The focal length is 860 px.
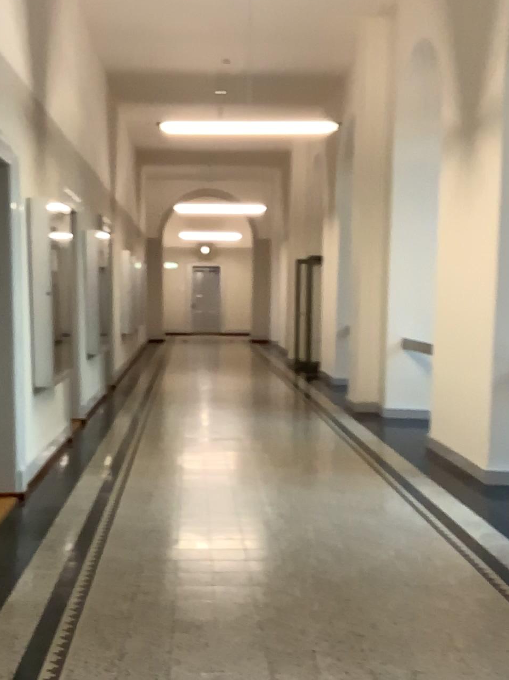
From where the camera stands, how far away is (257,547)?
4.85m

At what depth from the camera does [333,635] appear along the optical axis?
144 inches

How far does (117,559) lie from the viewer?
4612mm

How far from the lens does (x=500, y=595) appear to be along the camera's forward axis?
417 centimetres

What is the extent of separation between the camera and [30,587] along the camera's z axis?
4.15 meters
